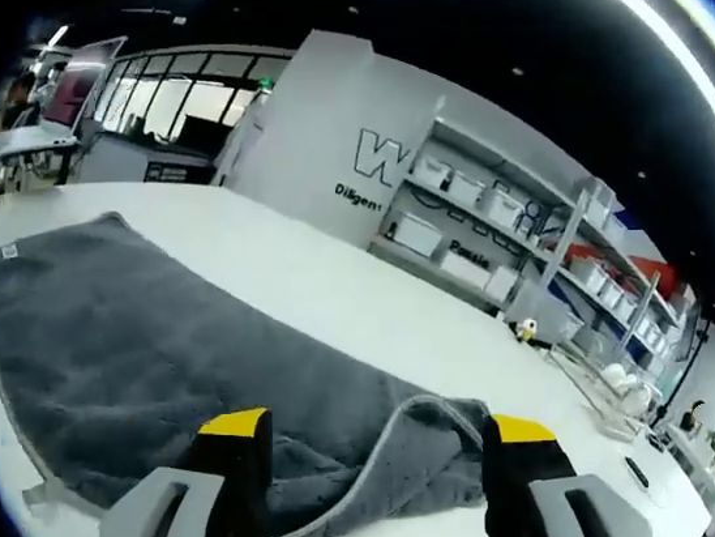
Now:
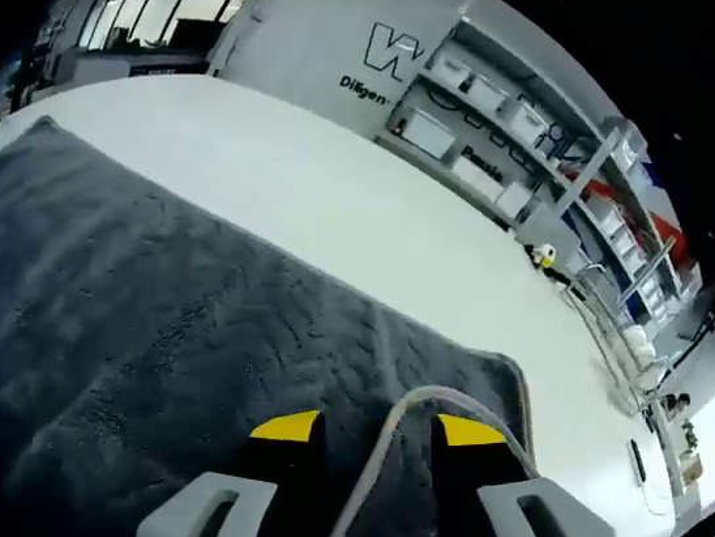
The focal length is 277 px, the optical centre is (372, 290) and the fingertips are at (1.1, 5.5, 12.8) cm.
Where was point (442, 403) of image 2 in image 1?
[438, 409]
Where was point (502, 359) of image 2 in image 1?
[475, 402]
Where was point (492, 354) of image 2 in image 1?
[467, 400]
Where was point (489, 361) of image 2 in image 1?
[465, 404]
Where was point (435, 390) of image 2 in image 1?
[431, 398]
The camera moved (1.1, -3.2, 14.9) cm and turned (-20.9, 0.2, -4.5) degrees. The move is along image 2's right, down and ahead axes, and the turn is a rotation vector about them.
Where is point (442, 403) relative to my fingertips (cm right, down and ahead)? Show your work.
Same point in image 1: (438, 409)
Lens distortion: too large to triangulate
Depth: about 17.8 cm
Right of the camera: about 5.0 cm
Down from the camera: about 7.8 cm
From the fingertips = (right, down, depth) - fingertips = (5.0, 7.8, 17.8) - (1.1, 5.5, 12.8) = (3.9, 2.3, 5.0) cm
If I closed now, would that point be between the fingertips? no
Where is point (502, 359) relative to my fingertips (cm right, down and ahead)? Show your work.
Same point in image 1: (475, 402)
Lens distortion: too large to triangulate
Depth: about 22.9 cm
Right of the camera: about 12.0 cm
Down from the camera: about 6.3 cm
From the fingertips = (right, down, depth) - fingertips = (12.0, 6.3, 22.9) - (1.1, 5.5, 12.8) = (10.9, 0.8, 10.1) cm
If I closed now, would that point be between the fingertips? no
